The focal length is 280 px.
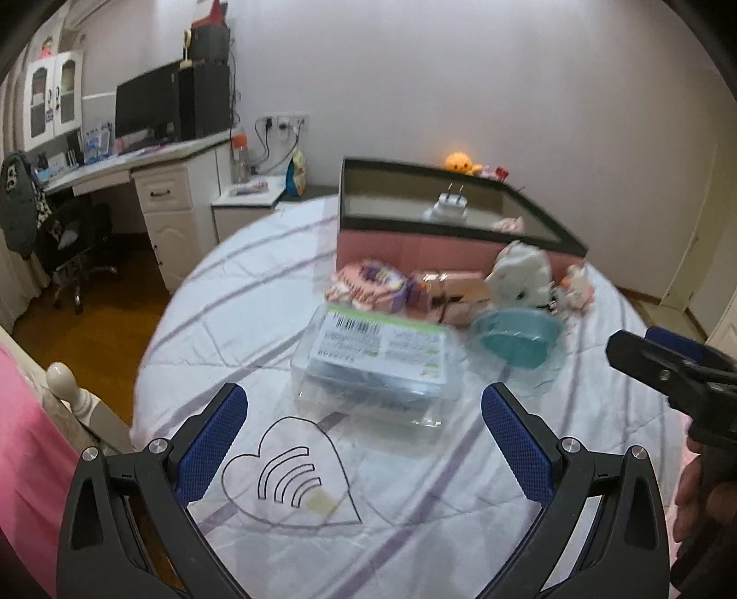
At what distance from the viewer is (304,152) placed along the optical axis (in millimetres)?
1296

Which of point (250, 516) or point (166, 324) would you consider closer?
point (250, 516)

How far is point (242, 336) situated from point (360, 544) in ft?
0.487

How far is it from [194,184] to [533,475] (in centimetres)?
123.8

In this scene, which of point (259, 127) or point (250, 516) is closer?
point (250, 516)

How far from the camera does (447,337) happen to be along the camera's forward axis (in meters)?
0.163

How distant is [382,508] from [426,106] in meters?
1.488

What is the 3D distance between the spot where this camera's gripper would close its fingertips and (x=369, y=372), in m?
0.008

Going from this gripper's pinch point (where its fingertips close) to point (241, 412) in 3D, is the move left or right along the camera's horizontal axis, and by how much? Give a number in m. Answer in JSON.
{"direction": "left", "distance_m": 0.047}

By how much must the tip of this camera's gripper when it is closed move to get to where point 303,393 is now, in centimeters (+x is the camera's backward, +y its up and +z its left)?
(-2.5, -1.7, 3.3)

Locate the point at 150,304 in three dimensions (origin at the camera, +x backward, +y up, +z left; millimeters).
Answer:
(-1170, -8, 1088)

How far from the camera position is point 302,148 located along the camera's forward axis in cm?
128.1

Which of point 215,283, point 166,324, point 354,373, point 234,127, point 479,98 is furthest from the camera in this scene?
point 234,127

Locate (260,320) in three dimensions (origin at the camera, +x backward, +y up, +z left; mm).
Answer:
(-197, -12, 74)

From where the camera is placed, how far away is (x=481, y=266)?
25.5cm

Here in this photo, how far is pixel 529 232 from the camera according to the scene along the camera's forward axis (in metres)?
0.356

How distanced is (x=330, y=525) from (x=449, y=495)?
0.060 metres

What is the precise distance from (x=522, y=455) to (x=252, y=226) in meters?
0.335

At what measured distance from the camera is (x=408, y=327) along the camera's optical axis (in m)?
0.165

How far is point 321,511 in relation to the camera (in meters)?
0.105

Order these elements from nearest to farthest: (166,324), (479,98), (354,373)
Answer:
(354,373) < (166,324) < (479,98)

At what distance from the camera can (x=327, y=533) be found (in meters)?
0.097

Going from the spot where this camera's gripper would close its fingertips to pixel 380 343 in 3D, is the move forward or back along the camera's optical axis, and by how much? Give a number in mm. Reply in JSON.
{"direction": "forward", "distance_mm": 22}

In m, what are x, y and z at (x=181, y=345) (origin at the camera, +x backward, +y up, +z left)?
(-0.169, -0.030, 0.127)

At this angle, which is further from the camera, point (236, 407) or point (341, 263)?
point (341, 263)

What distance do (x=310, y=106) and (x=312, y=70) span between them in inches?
7.79

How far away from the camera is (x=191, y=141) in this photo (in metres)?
0.901
